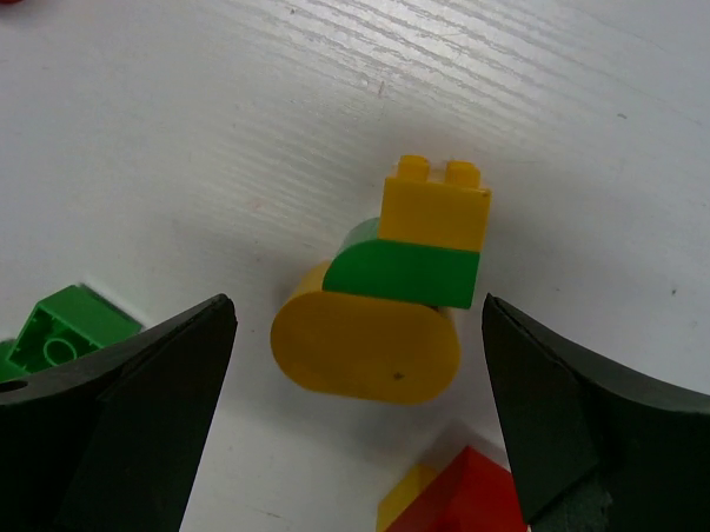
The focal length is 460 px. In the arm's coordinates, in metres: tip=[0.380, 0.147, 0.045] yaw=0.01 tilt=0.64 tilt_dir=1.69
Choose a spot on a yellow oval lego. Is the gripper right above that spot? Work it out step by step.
Yellow oval lego: at (365, 346)
Spot straight below the gripper: (357, 307)
Error right in the picture ~ 0.003 m
Error up in the picture ~ -0.014 m
Picture right, in the arm's axes = (cos(yaw), sin(yaw)) = (cos(0.01), sin(0.01)) = (1.000, 0.010)
Picture up, in the arm's axes = (-sin(yaw), cos(yaw)) = (-0.010, 1.000)
Move = error right * picture right + error up * picture up = 0.003 * (1.000, 0.010) + (-0.014) * (-0.010, 1.000) = (0.003, -0.014) m
New position = tip + move = (0.380, 0.147) + (0.003, -0.014) = (0.383, 0.133) m
Distance to move = sqrt(0.003**2 + (-0.014)**2) = 0.014 m
Lined up (within 0.02 m)? 0.014 < 0.02, so yes
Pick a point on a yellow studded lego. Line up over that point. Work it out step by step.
Yellow studded lego: at (437, 208)
Spot straight below the gripper: (357, 307)
Error right in the picture ~ 0.024 m
Error up in the picture ~ 0.033 m
Picture right, in the arm's axes = (cos(yaw), sin(yaw)) = (cos(0.01), sin(0.01)) = (1.000, 0.010)
Picture up, in the arm's axes = (-sin(yaw), cos(yaw)) = (-0.010, 1.000)
Move = error right * picture right + error up * picture up = 0.024 * (1.000, 0.010) + 0.033 * (-0.010, 1.000) = (0.024, 0.033) m
New position = tip + move = (0.380, 0.147) + (0.024, 0.033) = (0.404, 0.180) m
Distance to move = sqrt(0.024**2 + 0.033**2) = 0.041 m
Lined up before the move (within 0.02 m)? 0.041 >= 0.02, so no
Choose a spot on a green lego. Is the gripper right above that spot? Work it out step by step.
Green lego: at (406, 270)
Spot straight below the gripper: (357, 307)
Error right in the picture ~ 0.016 m
Error up in the picture ~ 0.014 m
Picture right, in the arm's axes = (cos(yaw), sin(yaw)) = (cos(0.01), sin(0.01)) = (1.000, 0.010)
Picture up, in the arm's axes = (-sin(yaw), cos(yaw)) = (-0.010, 1.000)
Move = error right * picture right + error up * picture up = 0.016 * (1.000, 0.010) + 0.014 * (-0.010, 1.000) = (0.016, 0.014) m
New position = tip + move = (0.380, 0.147) + (0.016, 0.014) = (0.396, 0.161) m
Distance to move = sqrt(0.016**2 + 0.014**2) = 0.021 m
Lined up (within 0.02 m)? 0.021 >= 0.02, so no
